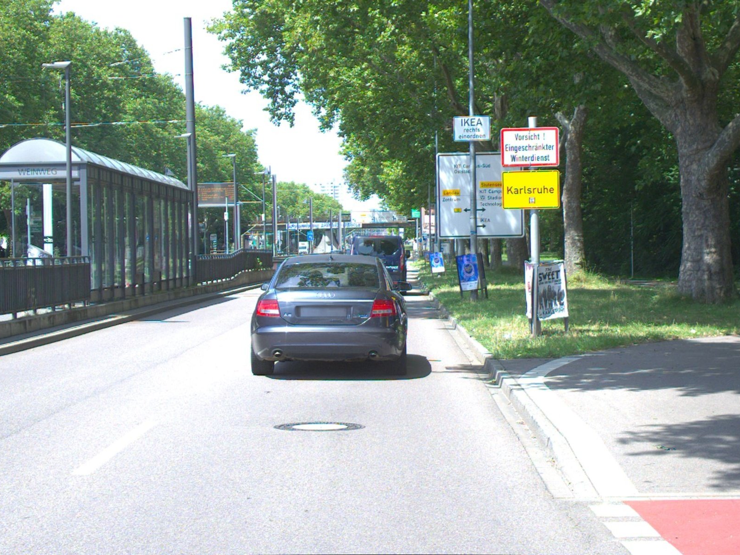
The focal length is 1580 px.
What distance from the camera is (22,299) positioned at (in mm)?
24635

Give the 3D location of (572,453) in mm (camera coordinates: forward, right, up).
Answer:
(11511, 1473, -1274)

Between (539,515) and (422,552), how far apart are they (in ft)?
4.60

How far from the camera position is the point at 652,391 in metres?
15.5

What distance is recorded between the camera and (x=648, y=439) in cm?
1209

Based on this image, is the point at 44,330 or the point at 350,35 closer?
the point at 44,330

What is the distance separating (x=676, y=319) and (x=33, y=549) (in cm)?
2213

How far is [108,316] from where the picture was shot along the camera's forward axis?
30649mm

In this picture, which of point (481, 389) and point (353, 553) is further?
point (481, 389)

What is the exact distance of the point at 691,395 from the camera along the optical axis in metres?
14.9

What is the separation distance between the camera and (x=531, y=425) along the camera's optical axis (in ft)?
45.6

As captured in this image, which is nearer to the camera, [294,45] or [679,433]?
[679,433]

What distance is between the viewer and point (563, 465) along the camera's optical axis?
1143cm

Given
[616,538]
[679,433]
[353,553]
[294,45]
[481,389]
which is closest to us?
[353,553]

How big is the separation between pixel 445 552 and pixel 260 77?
61.4 m

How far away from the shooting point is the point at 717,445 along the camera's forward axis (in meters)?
11.7

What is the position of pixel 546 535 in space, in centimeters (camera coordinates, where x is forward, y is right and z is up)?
(866, 97, -140)

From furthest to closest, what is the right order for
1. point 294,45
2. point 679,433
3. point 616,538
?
point 294,45 → point 679,433 → point 616,538

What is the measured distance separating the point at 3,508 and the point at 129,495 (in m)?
0.94

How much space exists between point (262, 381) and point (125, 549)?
9809 millimetres

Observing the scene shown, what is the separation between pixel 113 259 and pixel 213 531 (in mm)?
24412

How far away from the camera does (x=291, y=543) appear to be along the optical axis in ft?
27.1

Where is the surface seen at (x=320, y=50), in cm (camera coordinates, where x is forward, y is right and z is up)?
(5866, -184, 834)
